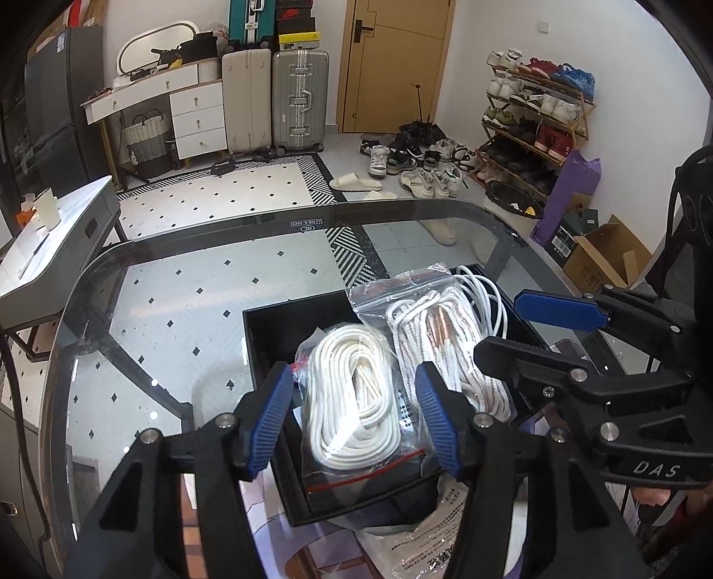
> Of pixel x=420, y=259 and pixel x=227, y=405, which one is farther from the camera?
Pixel x=420, y=259.
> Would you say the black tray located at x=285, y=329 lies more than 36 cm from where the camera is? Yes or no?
No.
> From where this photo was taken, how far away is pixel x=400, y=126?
Around 195.0 cm.
